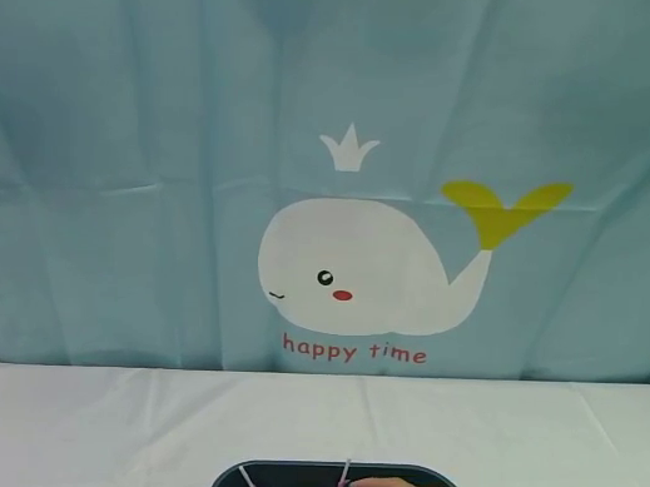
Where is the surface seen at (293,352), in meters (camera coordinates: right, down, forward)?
(-0.040, 0.159, 0.758)

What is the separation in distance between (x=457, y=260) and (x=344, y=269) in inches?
4.70

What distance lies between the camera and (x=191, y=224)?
2.056ft

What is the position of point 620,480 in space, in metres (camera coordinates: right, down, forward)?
(0.322, 0.291, 0.662)

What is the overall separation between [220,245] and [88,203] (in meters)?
0.150

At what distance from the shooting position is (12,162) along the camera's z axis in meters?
0.569

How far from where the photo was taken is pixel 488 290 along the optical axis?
693 mm

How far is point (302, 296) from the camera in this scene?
2.291ft

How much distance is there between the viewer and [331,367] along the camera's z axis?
0.762 meters

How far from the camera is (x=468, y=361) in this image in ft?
2.527

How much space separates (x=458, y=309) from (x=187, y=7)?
45.2 cm

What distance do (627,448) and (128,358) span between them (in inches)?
24.39

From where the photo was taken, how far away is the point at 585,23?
0.525 meters

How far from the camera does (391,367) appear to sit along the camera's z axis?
0.774m

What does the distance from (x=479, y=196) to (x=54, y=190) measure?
43.0 centimetres

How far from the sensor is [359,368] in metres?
0.768

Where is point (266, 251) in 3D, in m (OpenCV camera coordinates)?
(-0.067, 0.010, 0.671)
